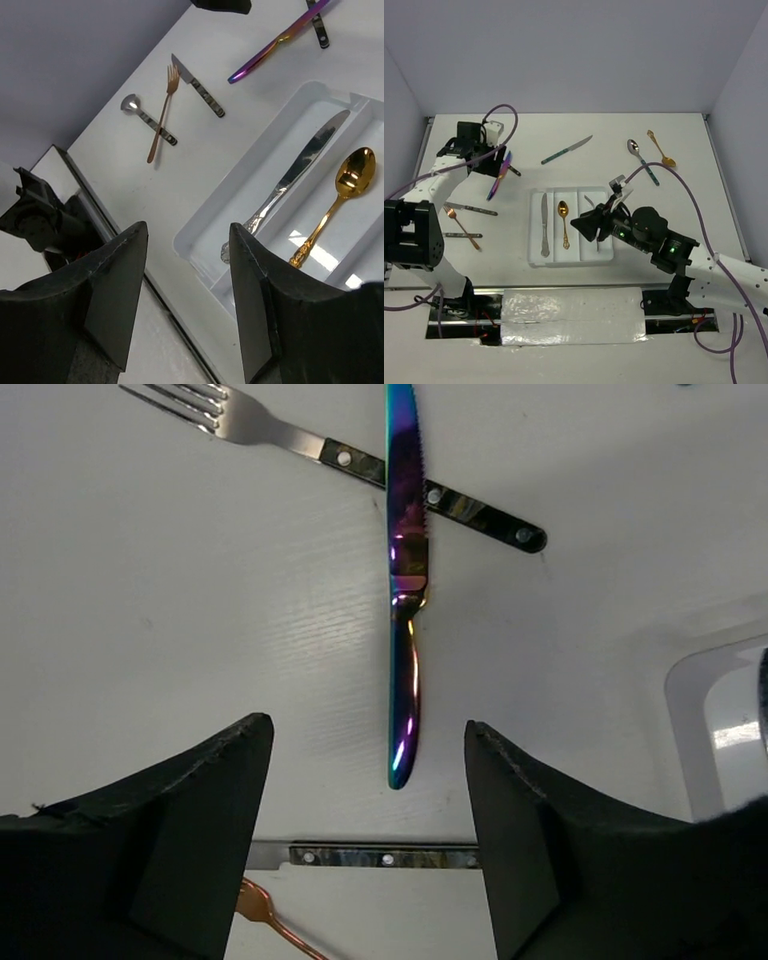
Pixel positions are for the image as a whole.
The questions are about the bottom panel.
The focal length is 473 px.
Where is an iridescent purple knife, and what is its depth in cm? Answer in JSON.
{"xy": [406, 589], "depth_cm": 23.1}
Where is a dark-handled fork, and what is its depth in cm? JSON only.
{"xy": [336, 453], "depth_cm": 22.3}
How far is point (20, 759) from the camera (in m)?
0.291
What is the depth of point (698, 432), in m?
0.211
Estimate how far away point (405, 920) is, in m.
0.281
